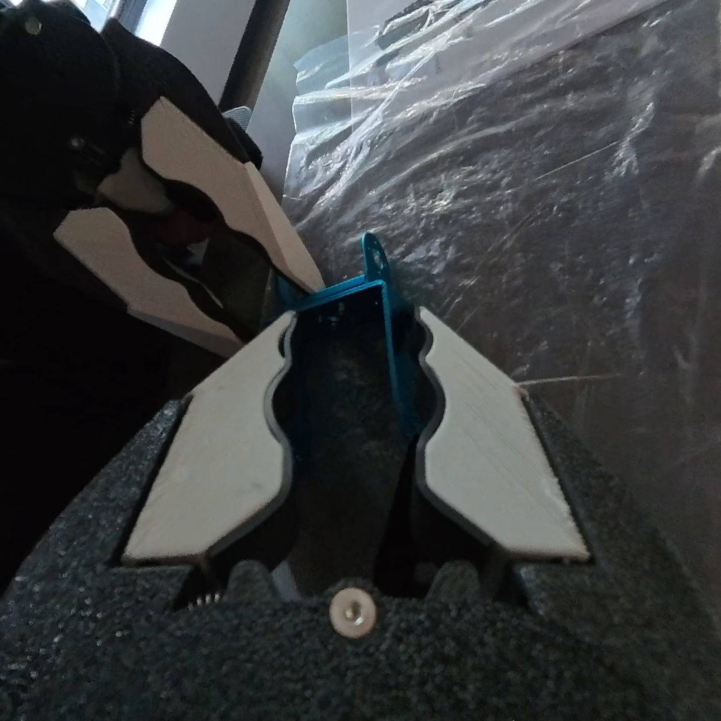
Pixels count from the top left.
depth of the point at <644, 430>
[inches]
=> 4.5 inches.
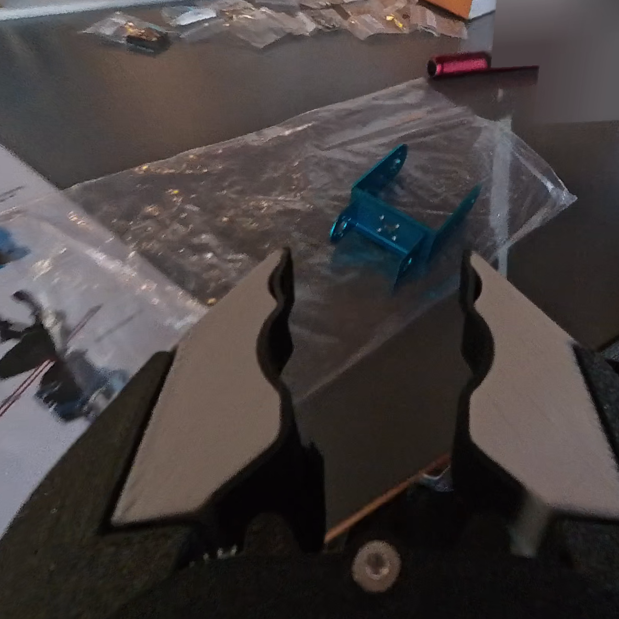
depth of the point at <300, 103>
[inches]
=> 12.5 inches.
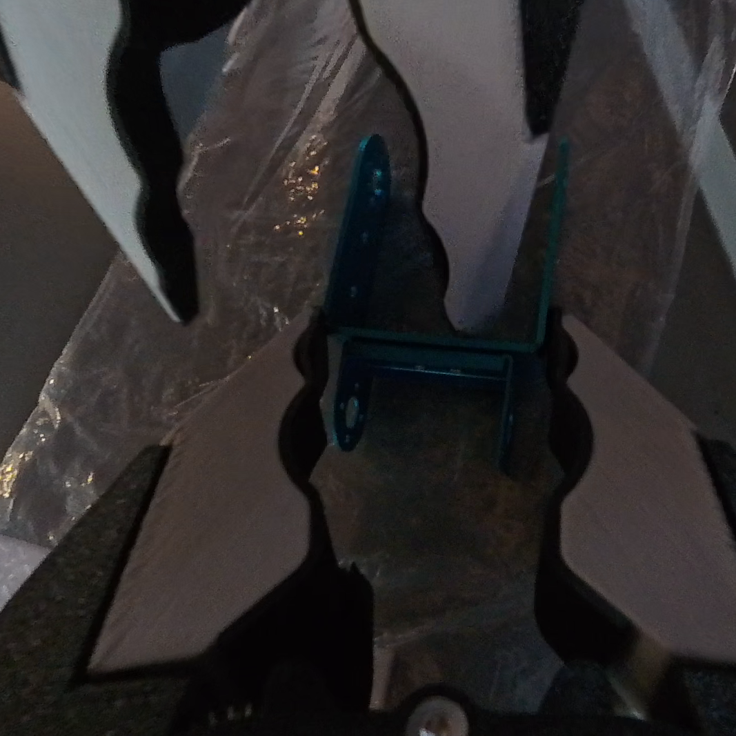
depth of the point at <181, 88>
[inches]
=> 8.5 inches.
